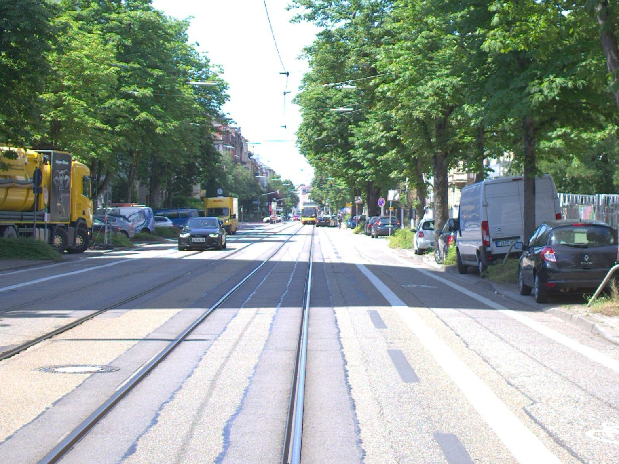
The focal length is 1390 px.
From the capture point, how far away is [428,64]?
40.9 meters

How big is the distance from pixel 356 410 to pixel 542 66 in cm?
2012

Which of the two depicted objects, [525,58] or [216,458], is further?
[525,58]

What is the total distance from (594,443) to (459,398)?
89.3 inches

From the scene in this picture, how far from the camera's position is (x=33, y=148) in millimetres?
49854

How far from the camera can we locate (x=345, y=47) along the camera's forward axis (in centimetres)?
5360

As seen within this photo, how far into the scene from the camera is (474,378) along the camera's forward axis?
12.9 meters

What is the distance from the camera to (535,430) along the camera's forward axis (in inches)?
384

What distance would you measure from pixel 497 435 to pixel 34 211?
40957 millimetres

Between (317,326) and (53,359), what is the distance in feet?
17.2

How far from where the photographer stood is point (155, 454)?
8780 millimetres

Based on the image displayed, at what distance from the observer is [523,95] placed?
29.5m

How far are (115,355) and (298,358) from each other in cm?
191

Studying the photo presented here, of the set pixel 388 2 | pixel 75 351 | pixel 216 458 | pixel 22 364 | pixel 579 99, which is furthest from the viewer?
pixel 388 2

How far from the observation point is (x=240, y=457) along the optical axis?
8.62 meters

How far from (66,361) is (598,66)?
18.0 metres

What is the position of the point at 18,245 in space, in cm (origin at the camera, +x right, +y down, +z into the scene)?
(-939, 44, 4485)

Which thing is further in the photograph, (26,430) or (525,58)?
(525,58)

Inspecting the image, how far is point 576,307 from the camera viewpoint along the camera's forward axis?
73.5 ft

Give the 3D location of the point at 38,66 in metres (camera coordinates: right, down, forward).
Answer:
(-8.76, -5.33, 44.83)

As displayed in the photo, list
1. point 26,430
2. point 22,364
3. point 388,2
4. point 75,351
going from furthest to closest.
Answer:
point 388,2, point 75,351, point 22,364, point 26,430

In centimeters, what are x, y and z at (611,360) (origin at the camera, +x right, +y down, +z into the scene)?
(332, 140, 1518)

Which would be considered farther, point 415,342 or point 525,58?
point 525,58
